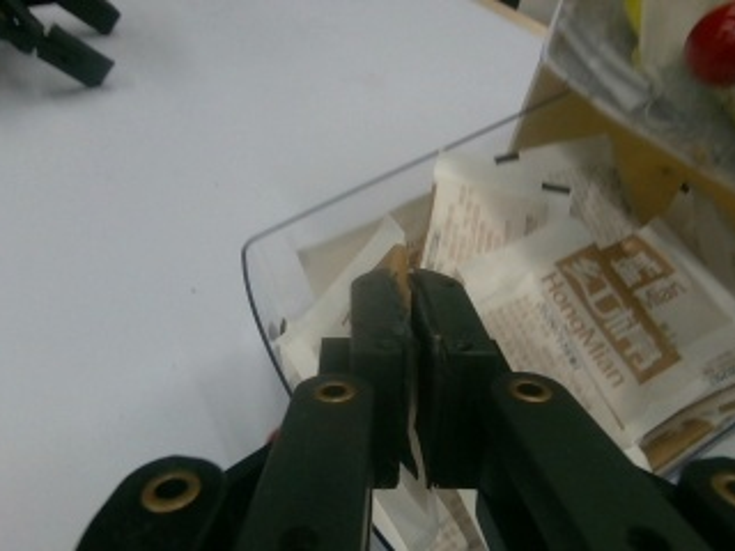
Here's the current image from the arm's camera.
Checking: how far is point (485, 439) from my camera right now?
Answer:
7.7cm, roughly.
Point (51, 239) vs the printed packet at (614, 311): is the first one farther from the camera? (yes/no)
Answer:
Yes
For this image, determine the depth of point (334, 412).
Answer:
Looks like 6.6cm.
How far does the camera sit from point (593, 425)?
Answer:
Looks like 6.4cm.
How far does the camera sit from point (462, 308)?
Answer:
Around 9.1cm.
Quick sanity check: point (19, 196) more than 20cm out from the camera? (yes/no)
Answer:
Yes
